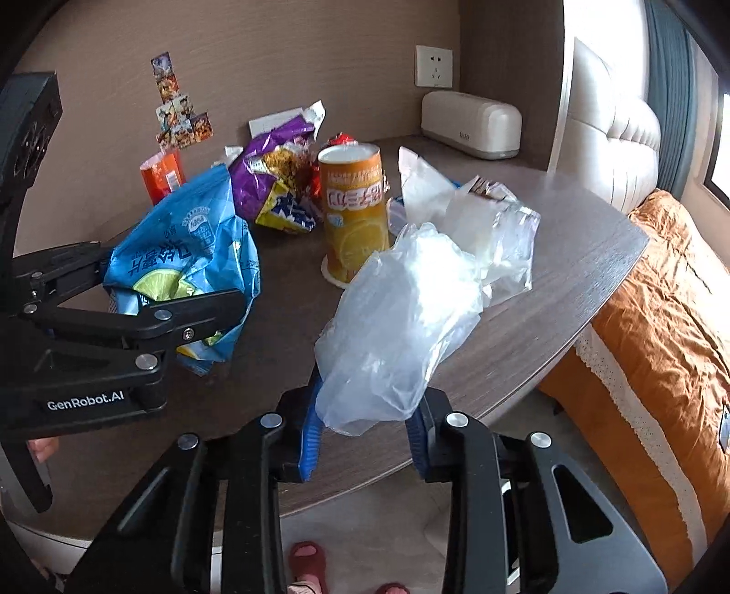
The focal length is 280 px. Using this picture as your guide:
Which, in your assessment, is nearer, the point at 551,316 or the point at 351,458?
the point at 351,458

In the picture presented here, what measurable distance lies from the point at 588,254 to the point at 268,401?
0.30 meters

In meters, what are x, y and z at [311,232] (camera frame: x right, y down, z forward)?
(-0.047, -0.061, 0.245)

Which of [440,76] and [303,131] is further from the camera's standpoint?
[440,76]

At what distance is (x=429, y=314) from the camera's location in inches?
3.05

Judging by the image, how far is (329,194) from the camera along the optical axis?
0.15 m

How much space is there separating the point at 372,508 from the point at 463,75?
1.12m

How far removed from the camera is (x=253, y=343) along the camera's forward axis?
0.17m

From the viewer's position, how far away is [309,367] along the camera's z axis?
15.5cm

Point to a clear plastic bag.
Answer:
(402, 329)

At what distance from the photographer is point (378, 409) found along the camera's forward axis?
8.0 cm

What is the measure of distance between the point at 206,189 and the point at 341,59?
0.39m

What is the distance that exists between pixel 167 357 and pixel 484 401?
145 millimetres

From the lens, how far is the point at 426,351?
0.252ft

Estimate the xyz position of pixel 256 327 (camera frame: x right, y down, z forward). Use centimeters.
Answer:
(-7.1, 1.8, 17.5)

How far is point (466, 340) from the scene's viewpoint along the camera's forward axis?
16.0cm

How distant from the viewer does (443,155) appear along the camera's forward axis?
37.9 centimetres

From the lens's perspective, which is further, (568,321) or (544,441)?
(568,321)
